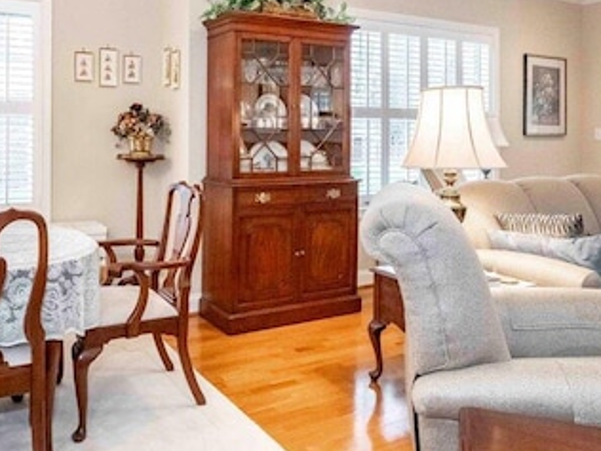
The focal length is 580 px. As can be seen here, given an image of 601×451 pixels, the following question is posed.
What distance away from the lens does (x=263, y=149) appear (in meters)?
3.84

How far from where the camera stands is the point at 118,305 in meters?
2.52

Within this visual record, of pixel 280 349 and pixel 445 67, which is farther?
pixel 445 67

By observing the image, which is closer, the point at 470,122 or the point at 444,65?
the point at 470,122

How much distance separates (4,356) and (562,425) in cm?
160

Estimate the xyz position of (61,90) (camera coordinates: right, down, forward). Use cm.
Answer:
(-167, -94, 377)

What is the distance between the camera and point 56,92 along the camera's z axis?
375cm

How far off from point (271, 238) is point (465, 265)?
2.20 metres

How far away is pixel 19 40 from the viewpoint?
141 inches

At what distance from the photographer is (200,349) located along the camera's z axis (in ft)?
11.3

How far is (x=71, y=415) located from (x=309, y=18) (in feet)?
9.15

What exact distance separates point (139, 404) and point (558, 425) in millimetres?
1842

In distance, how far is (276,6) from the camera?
145 inches

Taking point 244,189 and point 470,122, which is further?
point 244,189

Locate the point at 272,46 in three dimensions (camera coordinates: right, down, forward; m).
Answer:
(-0.19, -1.19, 3.76)

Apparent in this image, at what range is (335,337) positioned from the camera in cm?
375

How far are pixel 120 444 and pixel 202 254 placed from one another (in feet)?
5.91

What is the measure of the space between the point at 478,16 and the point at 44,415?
16.1ft

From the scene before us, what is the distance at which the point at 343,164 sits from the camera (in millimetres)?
4190

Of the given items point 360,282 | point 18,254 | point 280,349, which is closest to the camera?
point 18,254

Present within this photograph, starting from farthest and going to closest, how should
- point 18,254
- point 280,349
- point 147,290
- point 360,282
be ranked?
point 360,282, point 280,349, point 147,290, point 18,254

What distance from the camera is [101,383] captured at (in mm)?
2875

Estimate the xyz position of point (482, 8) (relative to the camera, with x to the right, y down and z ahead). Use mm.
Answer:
(1602, -1971, 5401)
